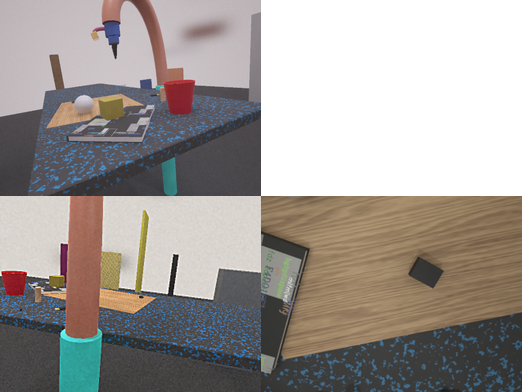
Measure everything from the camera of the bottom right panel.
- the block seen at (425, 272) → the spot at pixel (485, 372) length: 0.175 meters
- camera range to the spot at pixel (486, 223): 0.254 meters
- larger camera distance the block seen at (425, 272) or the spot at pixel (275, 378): the spot at pixel (275, 378)
